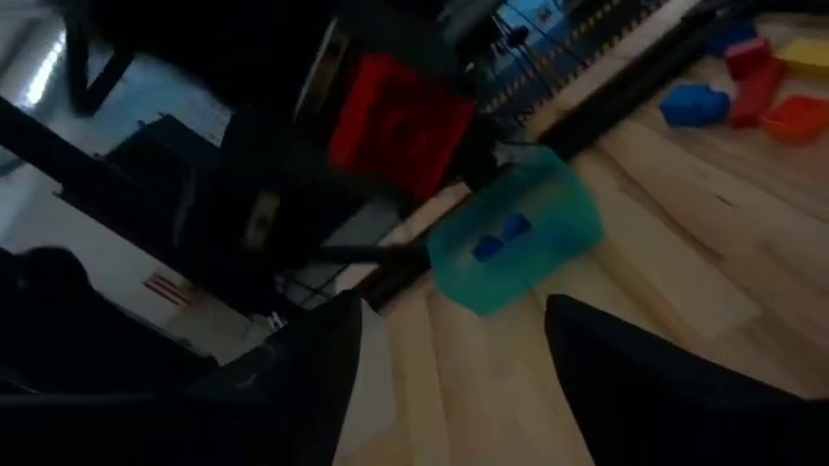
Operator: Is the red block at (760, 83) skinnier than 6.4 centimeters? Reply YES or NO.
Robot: YES.
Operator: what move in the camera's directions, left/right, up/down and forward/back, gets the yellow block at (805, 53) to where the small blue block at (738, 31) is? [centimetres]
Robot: 0.1 centimeters left; 5.8 centimeters up; 7.6 centimeters forward.
